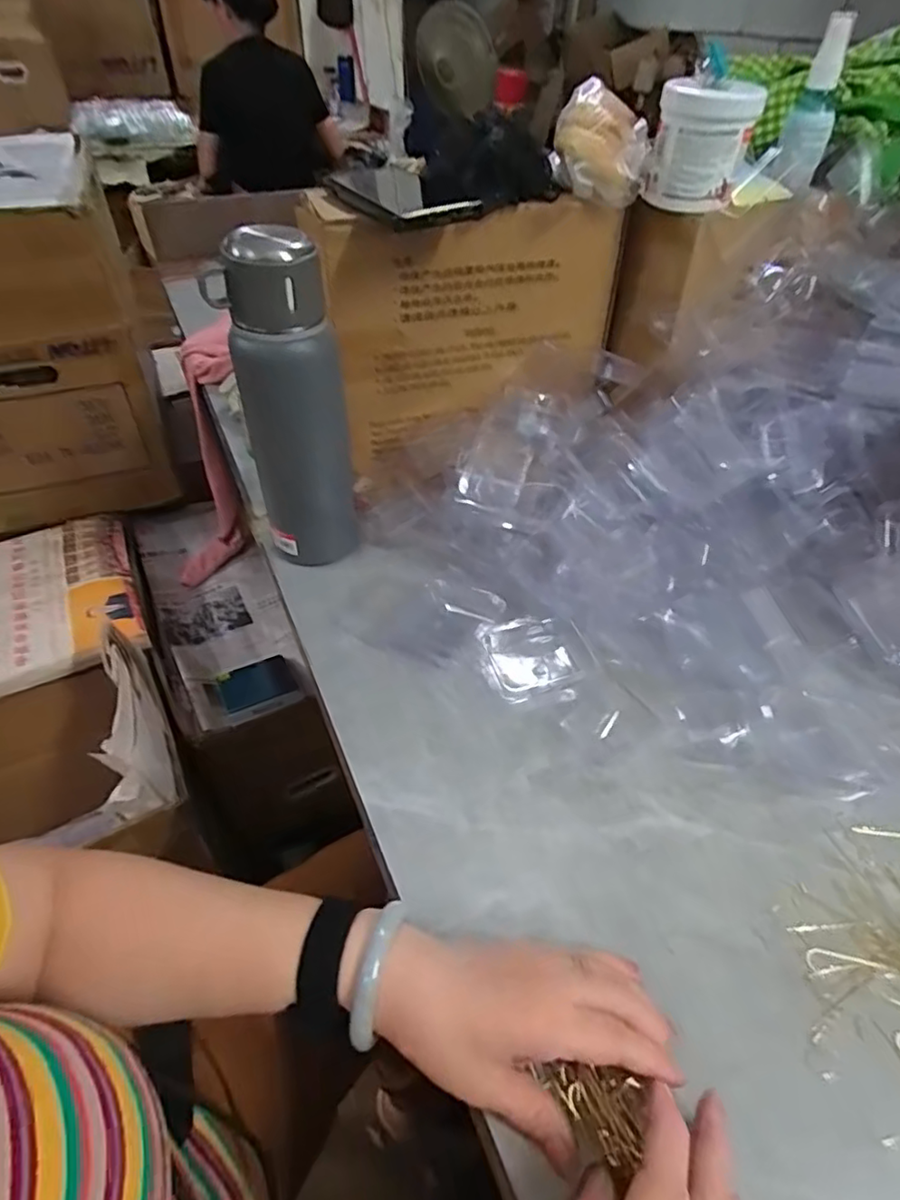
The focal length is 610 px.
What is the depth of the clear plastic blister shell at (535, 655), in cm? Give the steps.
Opposite edges: (479, 660), (595, 661)
Actual size ≈ 9.8 cm
Size in the image = √((595 - 479)² + (661 - 660)²) = 116 px
Depth = focal length × actual size / size in the image = 610 × 9.8 / 116 = 51.5 cm
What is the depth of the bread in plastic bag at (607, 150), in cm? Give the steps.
Opposite edges: (599, 79), (599, 203)
Actual size ≈ 10.4 cm
Size in the image = 203 - 79 = 124 px
Depth = focal length × actual size / size in the image = 610 × 10.4 / 124 = 51.2 cm
